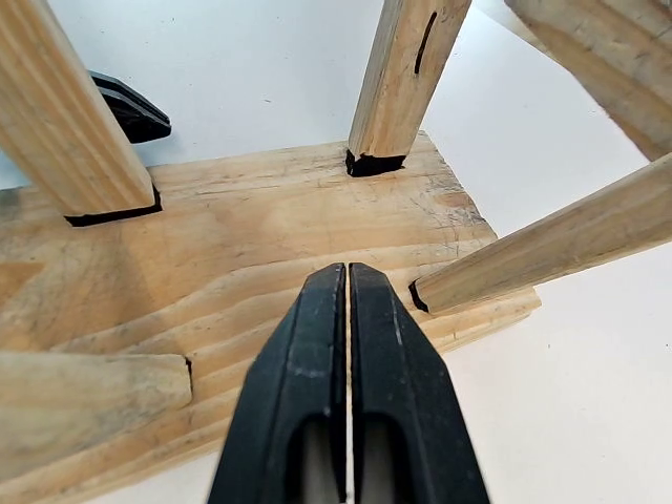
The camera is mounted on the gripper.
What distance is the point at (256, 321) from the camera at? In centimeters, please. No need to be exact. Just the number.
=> 14
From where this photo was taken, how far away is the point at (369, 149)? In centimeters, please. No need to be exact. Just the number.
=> 19
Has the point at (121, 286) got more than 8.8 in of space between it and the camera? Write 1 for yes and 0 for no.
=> 0
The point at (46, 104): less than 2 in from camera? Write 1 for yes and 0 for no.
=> 0
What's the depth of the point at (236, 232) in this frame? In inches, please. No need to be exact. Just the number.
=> 6
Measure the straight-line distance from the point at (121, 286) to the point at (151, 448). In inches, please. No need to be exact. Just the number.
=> 3
